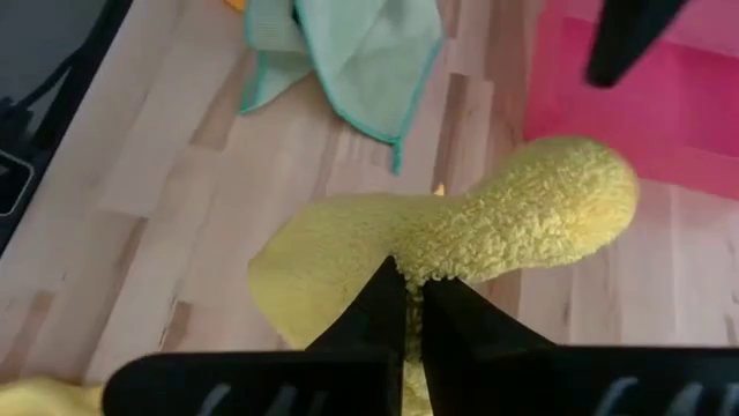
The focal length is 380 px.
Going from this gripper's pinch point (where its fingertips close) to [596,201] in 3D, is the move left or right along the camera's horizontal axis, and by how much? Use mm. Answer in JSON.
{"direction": "right", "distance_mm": 53}

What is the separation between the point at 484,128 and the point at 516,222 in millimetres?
270

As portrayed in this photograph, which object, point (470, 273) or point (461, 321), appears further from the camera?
point (470, 273)

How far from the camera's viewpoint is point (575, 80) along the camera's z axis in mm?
374

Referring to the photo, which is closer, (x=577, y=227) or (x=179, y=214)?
(x=577, y=227)

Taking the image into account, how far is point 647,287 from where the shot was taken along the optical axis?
12.54 inches

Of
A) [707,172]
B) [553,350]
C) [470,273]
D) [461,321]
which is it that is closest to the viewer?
[553,350]

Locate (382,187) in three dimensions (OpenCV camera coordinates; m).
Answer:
(0.005, -0.019, 0.325)

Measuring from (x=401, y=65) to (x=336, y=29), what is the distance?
0.07 metres

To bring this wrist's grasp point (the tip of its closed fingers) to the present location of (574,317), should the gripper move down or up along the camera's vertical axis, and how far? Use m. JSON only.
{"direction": "down", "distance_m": 0.070}

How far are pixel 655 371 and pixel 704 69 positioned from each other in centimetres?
50.3

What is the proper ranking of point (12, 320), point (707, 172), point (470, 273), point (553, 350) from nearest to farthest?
point (553, 350) → point (470, 273) → point (12, 320) → point (707, 172)

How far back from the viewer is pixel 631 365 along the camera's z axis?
0.116 feet

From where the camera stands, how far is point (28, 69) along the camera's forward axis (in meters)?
0.32

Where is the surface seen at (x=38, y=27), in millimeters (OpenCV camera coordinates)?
(-306, -164, 336)

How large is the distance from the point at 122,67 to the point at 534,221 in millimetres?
384

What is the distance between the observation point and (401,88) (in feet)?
1.15

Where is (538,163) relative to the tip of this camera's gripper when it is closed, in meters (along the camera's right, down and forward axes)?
(0.039, -0.033, 0.005)

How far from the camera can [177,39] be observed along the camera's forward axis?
1.146ft

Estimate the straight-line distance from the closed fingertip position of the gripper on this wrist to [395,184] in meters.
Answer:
0.22

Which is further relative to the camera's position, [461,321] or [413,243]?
[413,243]

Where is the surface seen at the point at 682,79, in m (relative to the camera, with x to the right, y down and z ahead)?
(0.317, -0.135, 0.384)

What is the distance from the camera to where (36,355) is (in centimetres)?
26.6

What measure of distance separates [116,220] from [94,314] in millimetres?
73

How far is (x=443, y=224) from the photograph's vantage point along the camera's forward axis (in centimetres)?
9.9

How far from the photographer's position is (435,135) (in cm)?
34.4

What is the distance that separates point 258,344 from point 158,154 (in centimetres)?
18.1
